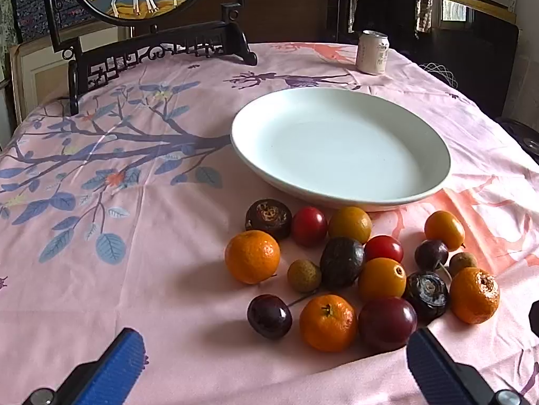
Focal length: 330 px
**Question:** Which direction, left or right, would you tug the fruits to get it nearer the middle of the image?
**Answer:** Left

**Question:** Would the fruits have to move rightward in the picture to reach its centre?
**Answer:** No

